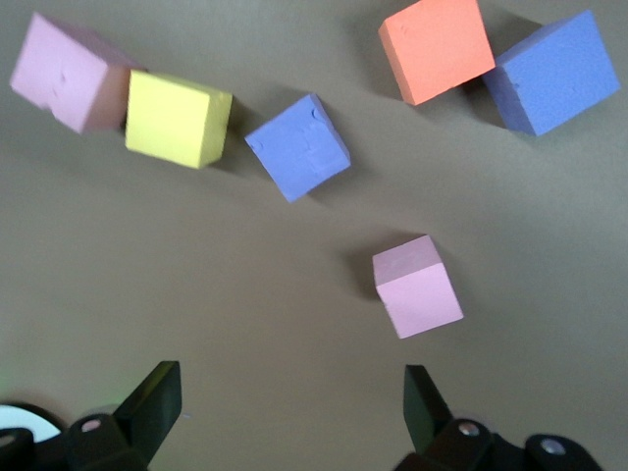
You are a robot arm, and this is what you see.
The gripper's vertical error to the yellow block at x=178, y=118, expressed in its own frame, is 144 mm up.
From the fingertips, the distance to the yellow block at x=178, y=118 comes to 225 mm.
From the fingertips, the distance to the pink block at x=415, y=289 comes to 189 mm.
